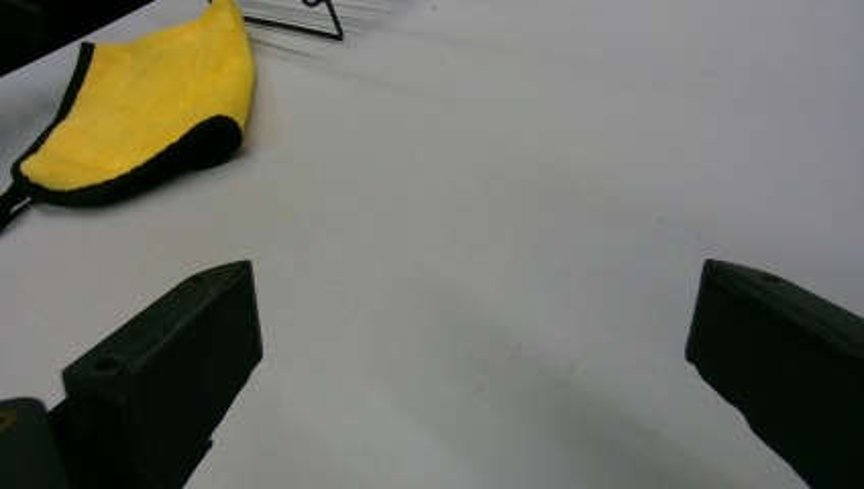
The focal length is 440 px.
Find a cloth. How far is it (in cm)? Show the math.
Location: (143, 113)
Endpoints: (33, 143), (254, 70)
Apparent size = sqrt((254 - 33)^2 + (143 - 70)^2) = 233 px
Actual size: about 16.0 cm
Distance = focal length * actual size / apparent size = 440 * 16.0 / 233 = 30.2 cm
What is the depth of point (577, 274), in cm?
16.9
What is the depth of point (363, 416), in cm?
15.1
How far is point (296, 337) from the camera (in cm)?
17.7
